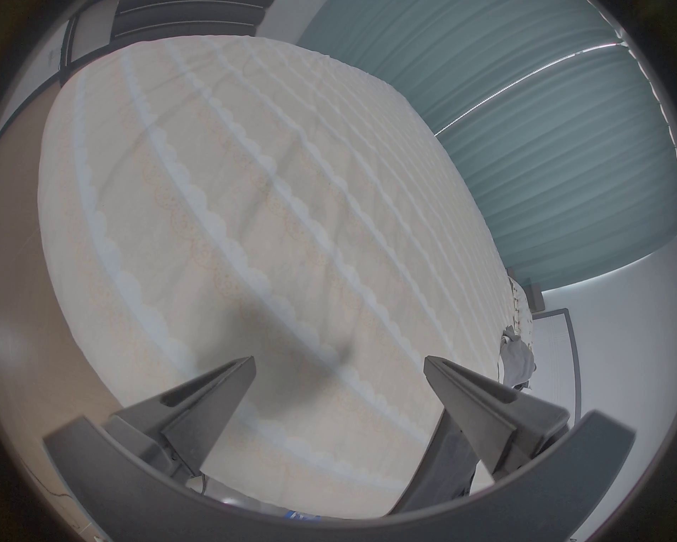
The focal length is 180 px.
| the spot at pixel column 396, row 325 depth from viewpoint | 20.8 cm |
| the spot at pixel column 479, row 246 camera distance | 62.0 cm |
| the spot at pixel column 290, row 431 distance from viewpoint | 11.2 cm |
